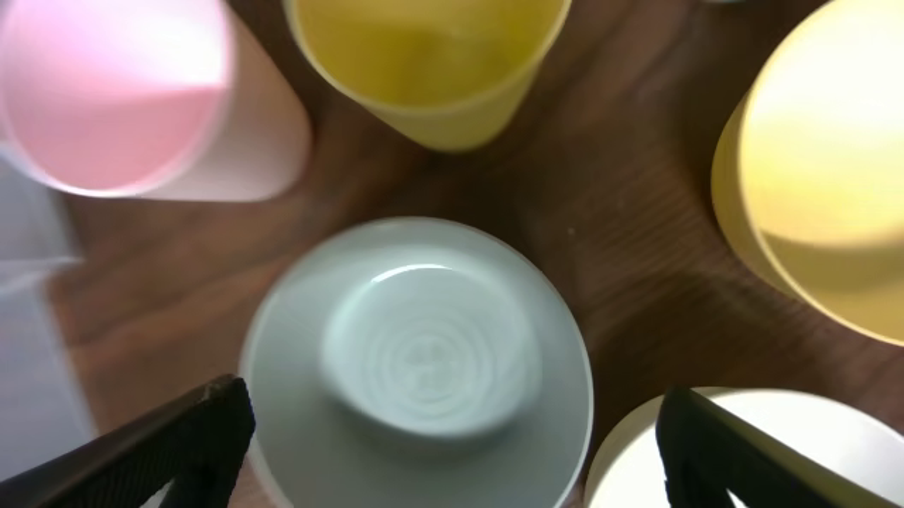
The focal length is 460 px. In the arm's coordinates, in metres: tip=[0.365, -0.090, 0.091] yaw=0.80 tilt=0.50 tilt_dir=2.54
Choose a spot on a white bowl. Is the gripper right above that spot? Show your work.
White bowl: at (415, 367)
Where the gripper would land: (470, 347)
Offset right in the picture ≈ -0.024 m
Offset up in the picture ≈ -0.010 m
Picture right, in the arm's axes = (cos(yaw), sin(yaw)) = (cos(0.80), sin(0.80)) = (0.697, 0.717)
Picture up, in the arm's axes = (-sin(yaw), cos(yaw)) = (-0.717, 0.697)
Move = offset right × picture right + offset up × picture up = -0.024 × (0.697, 0.717) + (-0.010) × (-0.717, 0.697) = (-0.010, -0.024) m
Target = tip + move = (0.365, -0.090) + (-0.010, -0.024) = (0.355, -0.114) m
Length of the move = √((-0.010)² + (-0.024)²) = 0.026 m
Lined up (within 0.02 m)? 0.026 ≥ 0.02, so no
